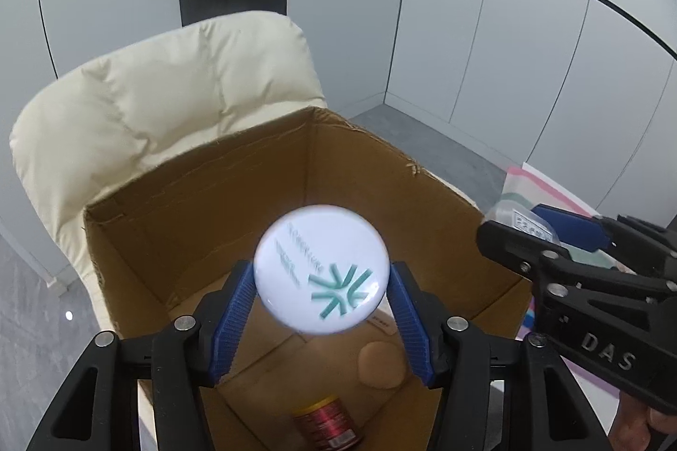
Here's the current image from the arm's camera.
[request] What's the round white case located at (322, 269)'s width? No need to be exact.
[reply] 6 centimetres
[request] From the camera, how far is the cream padded armchair located at (157, 97)? No need to be exact.
[reply] 35 centimetres
[request] Tell me which of the round white case located at (322, 269) and the open cardboard box located at (209, 206) sits nearer to the lens.
[reply] the round white case
[request] Please tell me the depth of the red can located at (329, 426) as seen from the camera. No need to be exact.
[reply] 22 centimetres
